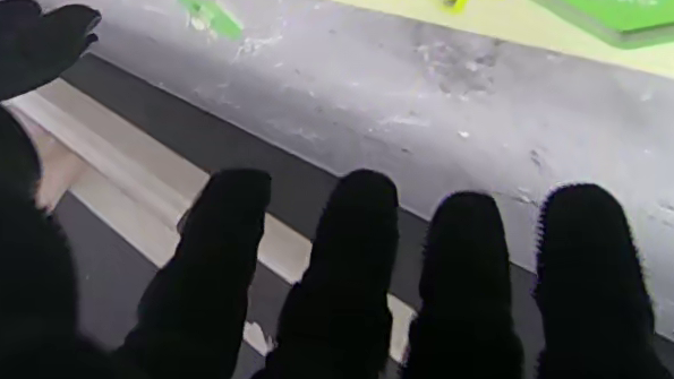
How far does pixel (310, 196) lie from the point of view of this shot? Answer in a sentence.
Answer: The camera is separated from pixel (310, 196) by 58.7 cm.
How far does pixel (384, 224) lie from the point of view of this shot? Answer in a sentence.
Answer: The camera is separated from pixel (384, 224) by 14.7 cm.
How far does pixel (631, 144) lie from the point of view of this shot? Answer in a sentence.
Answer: The camera is separated from pixel (631, 144) by 25.4 cm.
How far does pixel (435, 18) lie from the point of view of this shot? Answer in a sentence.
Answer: The camera is separated from pixel (435, 18) by 22.7 cm.
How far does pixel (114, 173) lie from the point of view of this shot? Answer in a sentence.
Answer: The camera is separated from pixel (114, 173) by 66.0 cm.
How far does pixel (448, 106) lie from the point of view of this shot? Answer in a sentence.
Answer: The camera is separated from pixel (448, 106) by 30.9 cm.
